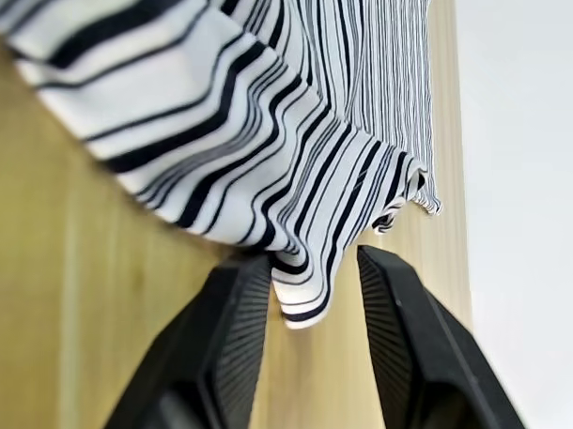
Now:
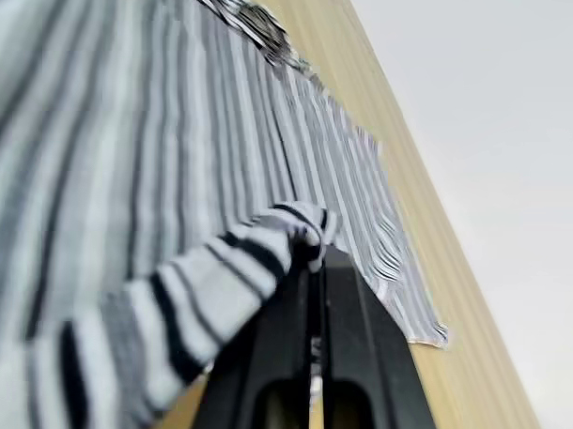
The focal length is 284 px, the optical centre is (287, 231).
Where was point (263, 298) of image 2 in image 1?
moved
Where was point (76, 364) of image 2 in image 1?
on the gripper
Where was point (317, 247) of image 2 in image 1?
on the gripper
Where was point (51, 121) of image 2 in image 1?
out of view
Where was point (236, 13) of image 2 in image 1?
out of view
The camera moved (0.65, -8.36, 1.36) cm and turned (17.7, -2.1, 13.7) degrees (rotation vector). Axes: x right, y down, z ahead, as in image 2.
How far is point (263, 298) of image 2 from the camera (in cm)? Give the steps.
Same point in image 1: it moved, so can't triangulate
Depth: about 6.3 cm
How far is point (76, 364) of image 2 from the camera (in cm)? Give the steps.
Same point in image 1: it moves with the camera, so can't triangulate
Depth: about 8.0 cm
